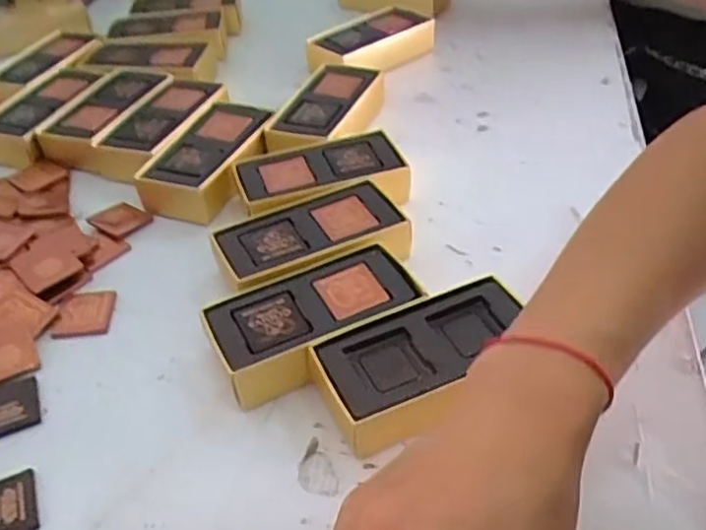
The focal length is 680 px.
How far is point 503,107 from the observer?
1.878ft

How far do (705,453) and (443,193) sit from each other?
24.4 centimetres

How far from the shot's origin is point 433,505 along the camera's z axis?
21.6cm

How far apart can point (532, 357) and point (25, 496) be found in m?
0.25

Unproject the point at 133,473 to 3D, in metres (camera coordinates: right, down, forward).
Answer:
(-0.109, 0.104, 0.338)

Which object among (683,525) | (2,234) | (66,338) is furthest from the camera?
(2,234)

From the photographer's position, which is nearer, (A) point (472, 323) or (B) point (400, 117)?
(A) point (472, 323)

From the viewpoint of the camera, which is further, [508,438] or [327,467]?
[327,467]

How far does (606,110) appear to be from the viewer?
0.57 metres

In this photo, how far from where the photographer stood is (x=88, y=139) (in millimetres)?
525

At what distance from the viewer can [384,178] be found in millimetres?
460

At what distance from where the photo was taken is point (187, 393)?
374 millimetres

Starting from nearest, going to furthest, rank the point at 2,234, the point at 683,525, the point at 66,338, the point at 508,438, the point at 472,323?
1. the point at 508,438
2. the point at 683,525
3. the point at 472,323
4. the point at 66,338
5. the point at 2,234

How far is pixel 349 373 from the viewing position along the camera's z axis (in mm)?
334

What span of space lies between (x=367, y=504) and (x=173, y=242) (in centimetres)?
29.4

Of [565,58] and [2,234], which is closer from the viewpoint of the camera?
[2,234]

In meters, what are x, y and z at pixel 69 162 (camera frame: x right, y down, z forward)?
(-0.228, -0.083, 0.546)

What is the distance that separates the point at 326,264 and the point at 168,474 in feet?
0.46

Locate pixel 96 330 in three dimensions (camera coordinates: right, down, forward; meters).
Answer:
(-0.156, 0.040, 0.413)

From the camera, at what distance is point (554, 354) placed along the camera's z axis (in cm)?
26.1

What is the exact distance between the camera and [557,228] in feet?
1.50

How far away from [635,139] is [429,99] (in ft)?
0.58

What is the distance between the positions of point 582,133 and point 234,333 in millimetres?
342
